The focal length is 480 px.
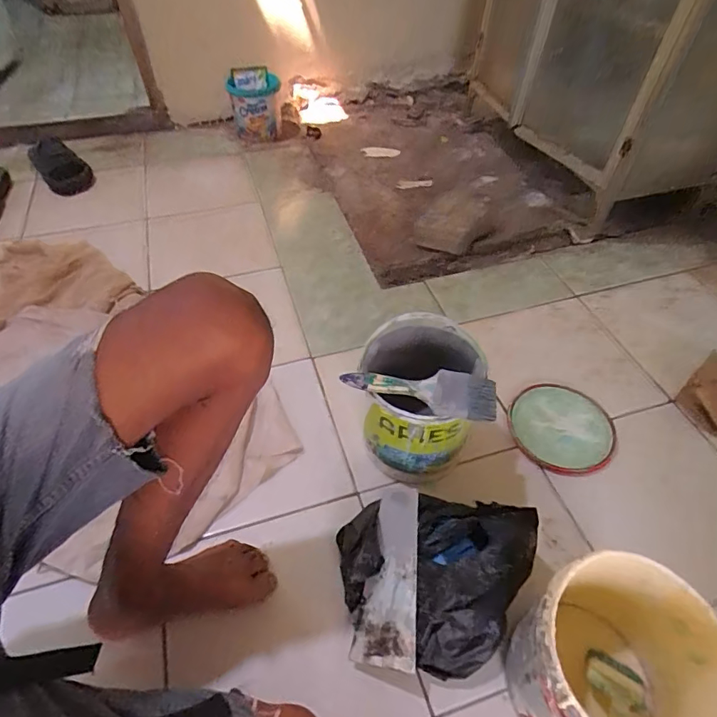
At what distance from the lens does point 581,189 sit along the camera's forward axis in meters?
1.364

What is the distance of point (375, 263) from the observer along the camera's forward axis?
119.8 cm

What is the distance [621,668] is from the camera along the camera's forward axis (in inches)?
23.54

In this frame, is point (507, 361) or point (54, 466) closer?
point (54, 466)

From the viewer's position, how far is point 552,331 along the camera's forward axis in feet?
3.376

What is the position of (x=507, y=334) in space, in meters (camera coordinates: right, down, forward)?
(0.313, -0.050, 1.014)

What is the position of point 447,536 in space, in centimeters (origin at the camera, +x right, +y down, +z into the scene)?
(11.4, 22.8, 61.8)

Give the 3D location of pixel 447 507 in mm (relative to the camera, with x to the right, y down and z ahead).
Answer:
(122, 205, 663)

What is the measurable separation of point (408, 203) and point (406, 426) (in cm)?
93.6

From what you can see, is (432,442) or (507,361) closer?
(432,442)

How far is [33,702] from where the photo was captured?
0.404 meters

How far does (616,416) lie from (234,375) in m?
0.728

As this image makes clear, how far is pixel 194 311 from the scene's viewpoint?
436mm

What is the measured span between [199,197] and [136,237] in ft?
0.899

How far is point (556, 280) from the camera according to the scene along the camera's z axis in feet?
3.750

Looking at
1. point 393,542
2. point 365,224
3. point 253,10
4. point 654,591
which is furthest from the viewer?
point 253,10

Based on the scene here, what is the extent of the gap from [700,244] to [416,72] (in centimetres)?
113.1

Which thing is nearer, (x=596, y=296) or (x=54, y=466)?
(x=54, y=466)

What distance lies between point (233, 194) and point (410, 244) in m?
0.666

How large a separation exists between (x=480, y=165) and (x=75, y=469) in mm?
1534

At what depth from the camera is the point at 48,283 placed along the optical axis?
1141mm

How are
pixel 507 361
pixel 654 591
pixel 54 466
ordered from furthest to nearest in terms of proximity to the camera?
pixel 507 361 > pixel 654 591 > pixel 54 466

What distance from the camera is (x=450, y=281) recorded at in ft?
3.710
